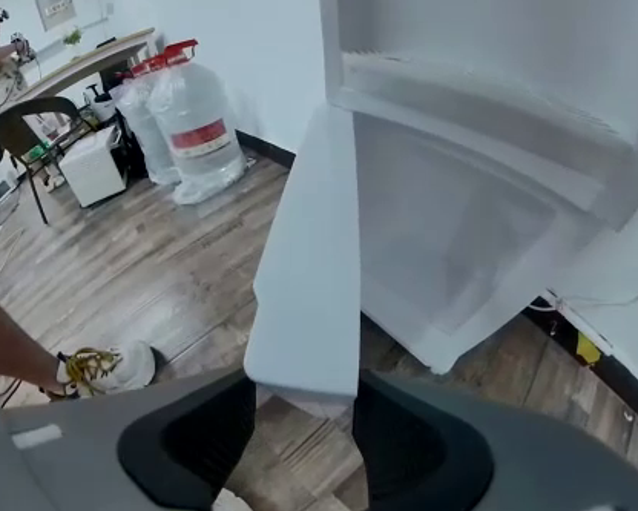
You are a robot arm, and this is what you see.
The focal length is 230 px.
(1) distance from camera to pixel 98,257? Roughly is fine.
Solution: 25 inches or so.
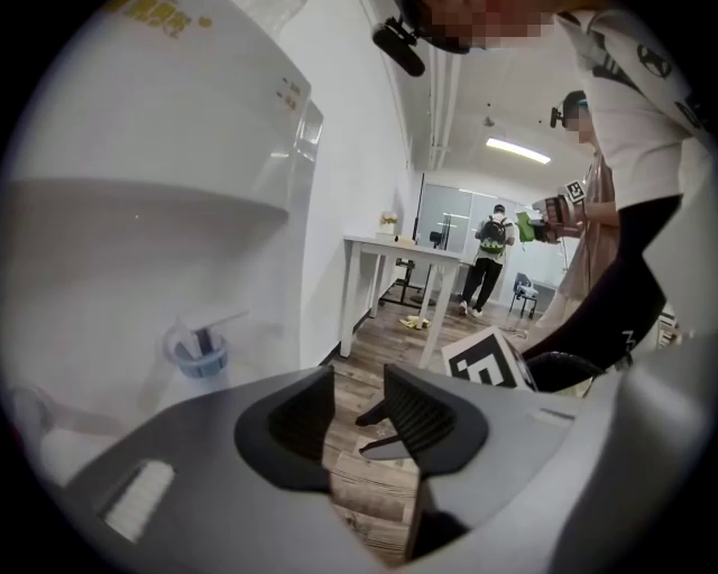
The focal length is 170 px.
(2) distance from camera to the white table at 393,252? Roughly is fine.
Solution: 31 inches or so.
